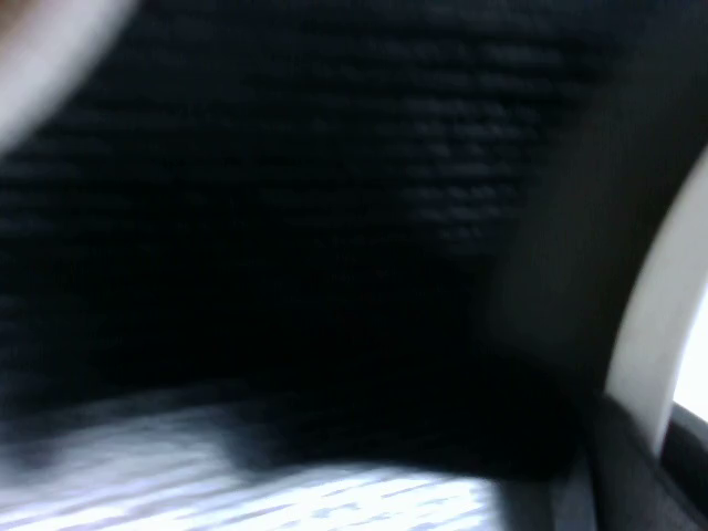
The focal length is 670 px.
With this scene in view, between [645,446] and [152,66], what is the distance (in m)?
0.09

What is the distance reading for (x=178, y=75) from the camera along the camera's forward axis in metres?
0.10

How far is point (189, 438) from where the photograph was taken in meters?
0.11

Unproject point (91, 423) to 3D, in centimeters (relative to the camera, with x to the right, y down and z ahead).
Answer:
(-3.9, 2.3, 10.3)

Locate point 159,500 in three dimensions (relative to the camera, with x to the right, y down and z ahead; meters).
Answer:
(-0.031, 0.037, 0.110)

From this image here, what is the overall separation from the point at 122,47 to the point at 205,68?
12 millimetres

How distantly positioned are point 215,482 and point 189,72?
67 millimetres

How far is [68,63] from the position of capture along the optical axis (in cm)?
9.3

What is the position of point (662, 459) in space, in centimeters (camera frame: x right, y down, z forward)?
(4.4, 2.6, 9.4)

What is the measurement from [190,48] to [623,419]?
0.08 metres

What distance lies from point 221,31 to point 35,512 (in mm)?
78

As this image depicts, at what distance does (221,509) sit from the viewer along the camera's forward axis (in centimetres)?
11.5

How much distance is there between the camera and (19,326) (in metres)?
0.10

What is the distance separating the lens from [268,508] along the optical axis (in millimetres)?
119

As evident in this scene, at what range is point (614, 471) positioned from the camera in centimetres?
8.7

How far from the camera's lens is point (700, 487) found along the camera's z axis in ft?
0.29

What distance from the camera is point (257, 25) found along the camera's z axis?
10.3cm

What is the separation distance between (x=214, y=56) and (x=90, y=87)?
0.02 m
